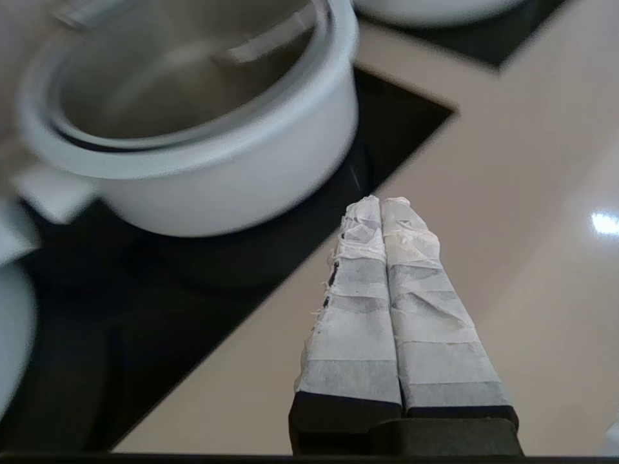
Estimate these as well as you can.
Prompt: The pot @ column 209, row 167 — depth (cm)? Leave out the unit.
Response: 37.7

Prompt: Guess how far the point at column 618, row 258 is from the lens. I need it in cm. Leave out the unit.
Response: 36.7

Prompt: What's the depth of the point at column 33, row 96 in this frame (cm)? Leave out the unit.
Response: 45.1

